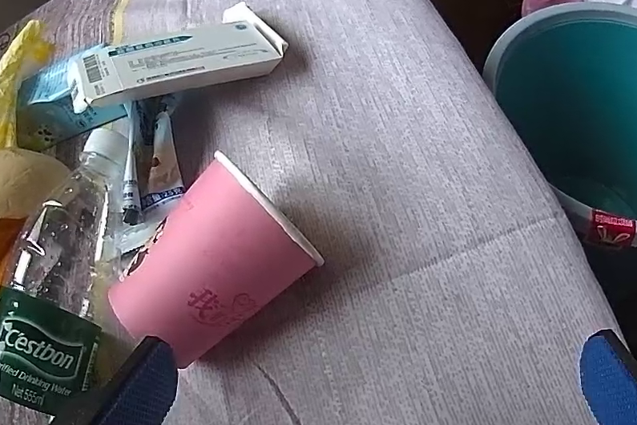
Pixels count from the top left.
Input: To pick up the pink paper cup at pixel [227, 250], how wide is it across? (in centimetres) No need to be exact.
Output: approximately 5 centimetres
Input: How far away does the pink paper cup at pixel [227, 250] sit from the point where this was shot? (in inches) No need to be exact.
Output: approximately 8 inches
